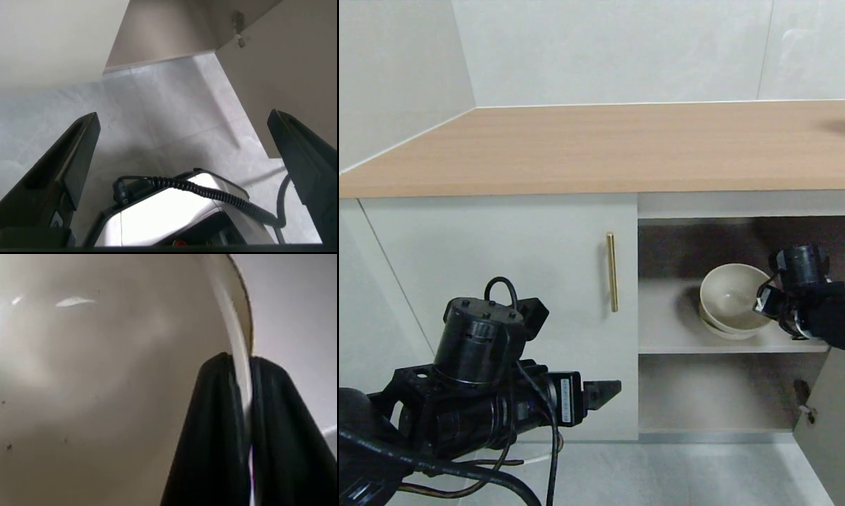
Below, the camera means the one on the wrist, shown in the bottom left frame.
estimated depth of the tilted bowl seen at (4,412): 19cm
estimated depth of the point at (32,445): 19cm
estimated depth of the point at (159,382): 18cm
